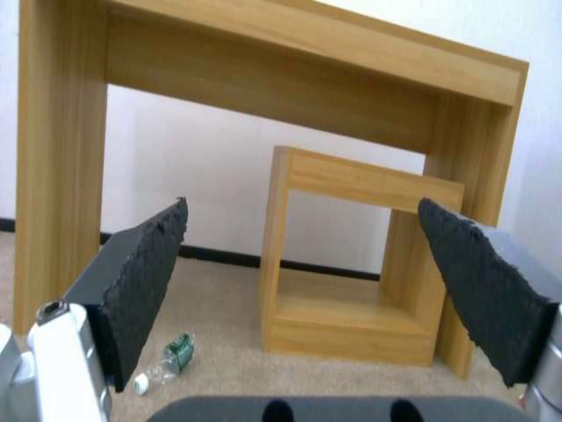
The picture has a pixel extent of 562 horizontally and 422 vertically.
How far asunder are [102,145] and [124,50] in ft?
0.88

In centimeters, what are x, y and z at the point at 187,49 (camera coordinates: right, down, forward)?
(-32.6, -41.8, 97.1)

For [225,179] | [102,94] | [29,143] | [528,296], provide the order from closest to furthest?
[528,296], [29,143], [102,94], [225,179]

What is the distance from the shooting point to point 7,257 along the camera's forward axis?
1.05 metres

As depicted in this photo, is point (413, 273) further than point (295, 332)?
Yes

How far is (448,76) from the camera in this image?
0.81m

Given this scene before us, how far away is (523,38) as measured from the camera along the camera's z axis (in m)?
1.51

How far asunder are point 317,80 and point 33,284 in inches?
39.23

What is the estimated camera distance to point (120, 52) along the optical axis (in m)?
0.96

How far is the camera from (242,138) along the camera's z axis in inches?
53.79

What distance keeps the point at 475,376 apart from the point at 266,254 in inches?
30.31

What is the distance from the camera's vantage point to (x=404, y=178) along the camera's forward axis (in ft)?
2.81

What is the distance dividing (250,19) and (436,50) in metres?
0.53

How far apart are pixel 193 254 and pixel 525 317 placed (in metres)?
1.38

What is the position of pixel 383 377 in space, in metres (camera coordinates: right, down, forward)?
(0.307, 0.376, 0.835)

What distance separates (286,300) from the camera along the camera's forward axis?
945 mm

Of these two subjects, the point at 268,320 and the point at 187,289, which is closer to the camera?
the point at 268,320

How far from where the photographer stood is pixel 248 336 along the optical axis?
0.90 m

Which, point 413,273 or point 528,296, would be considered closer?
point 528,296

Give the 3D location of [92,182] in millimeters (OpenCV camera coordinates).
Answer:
(-660, -72, 972)

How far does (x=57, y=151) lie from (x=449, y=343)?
1.29 m

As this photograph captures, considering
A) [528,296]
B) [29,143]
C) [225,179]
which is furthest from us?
[225,179]

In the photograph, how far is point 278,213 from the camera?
84.2cm
